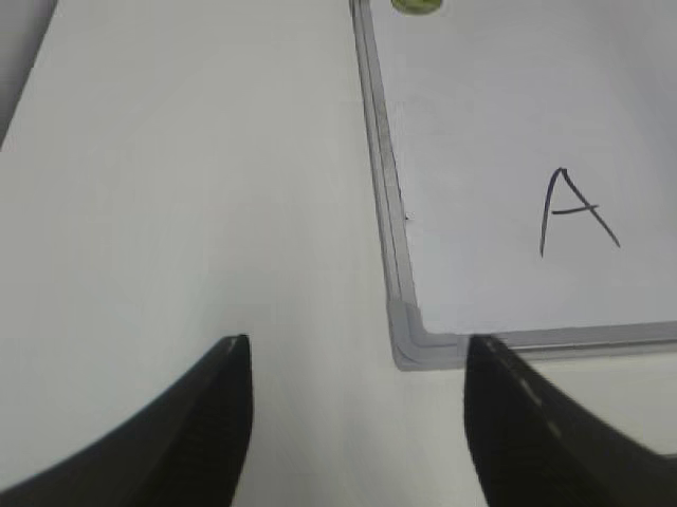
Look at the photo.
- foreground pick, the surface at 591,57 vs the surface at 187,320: surface at 187,320
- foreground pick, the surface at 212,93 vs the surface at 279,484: surface at 279,484
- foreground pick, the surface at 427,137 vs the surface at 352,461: surface at 352,461
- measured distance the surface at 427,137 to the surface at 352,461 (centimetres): 27.2
